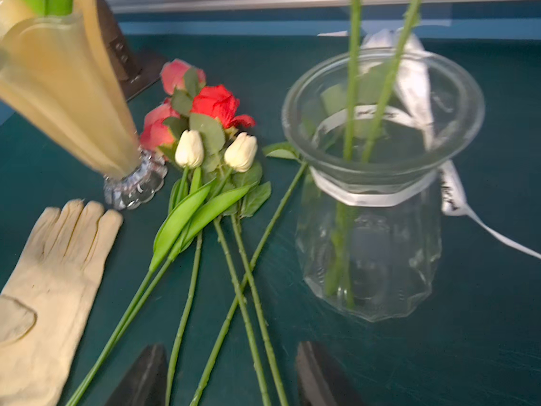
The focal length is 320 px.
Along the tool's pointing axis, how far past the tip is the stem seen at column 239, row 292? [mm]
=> roughly 177 millimetres
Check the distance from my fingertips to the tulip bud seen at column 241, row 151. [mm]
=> roughly 312 millimetres
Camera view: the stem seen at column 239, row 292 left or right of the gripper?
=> right
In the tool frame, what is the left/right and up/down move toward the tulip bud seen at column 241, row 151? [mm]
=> right: 19 millimetres and down: 51 millimetres
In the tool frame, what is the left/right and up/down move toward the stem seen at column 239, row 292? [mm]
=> right: 13 millimetres and down: 140 millimetres
